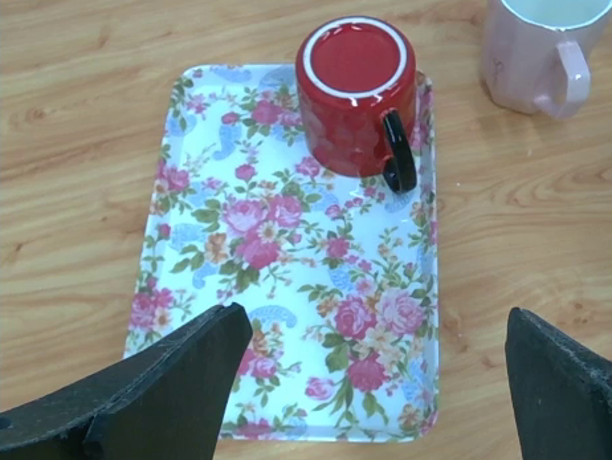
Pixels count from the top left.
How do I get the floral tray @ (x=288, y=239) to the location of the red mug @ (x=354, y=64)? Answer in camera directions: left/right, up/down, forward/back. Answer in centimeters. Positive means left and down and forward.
(-5.1, -11.6, -4.7)
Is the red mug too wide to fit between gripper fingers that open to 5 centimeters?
Yep
